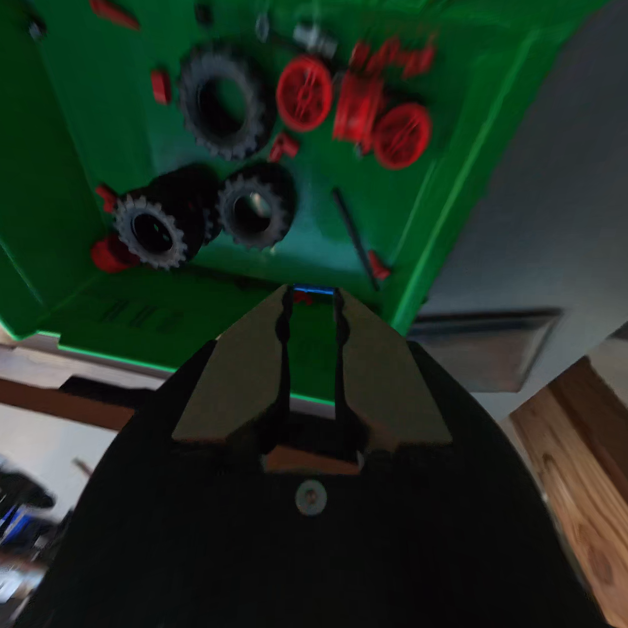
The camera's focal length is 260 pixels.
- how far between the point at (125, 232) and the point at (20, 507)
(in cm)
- 363 cm
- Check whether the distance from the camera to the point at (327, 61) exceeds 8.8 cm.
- yes
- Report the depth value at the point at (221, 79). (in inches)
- 6 in
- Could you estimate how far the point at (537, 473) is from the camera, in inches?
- 26 in
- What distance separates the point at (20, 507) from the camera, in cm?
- 228 cm
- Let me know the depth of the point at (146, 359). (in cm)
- 19 cm
